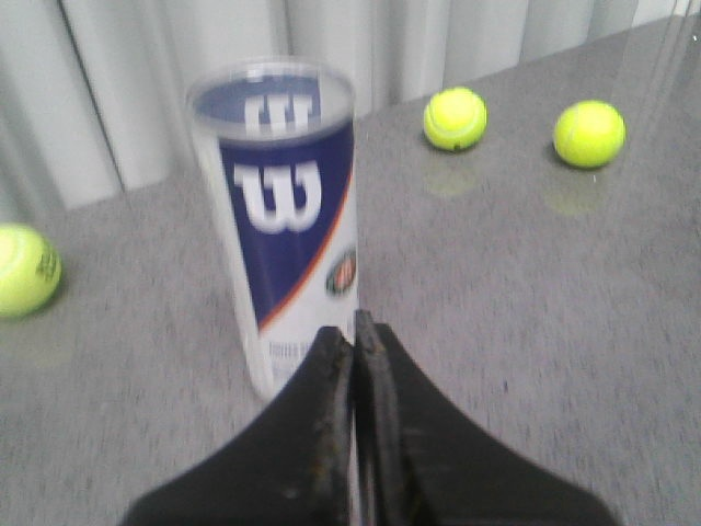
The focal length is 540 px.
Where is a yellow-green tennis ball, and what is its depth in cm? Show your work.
Pixel: (589, 128)
Endpoints: (589, 100), (589, 167)
Apparent size = 167 - 100 = 67 px
Physical size ~ 6.7 cm
Distance = focal length * physical size / apparent size = 540 * 6.7 / 67 = 54.0 cm
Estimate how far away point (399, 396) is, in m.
0.09
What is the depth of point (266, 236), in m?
0.24
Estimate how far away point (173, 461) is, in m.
0.33
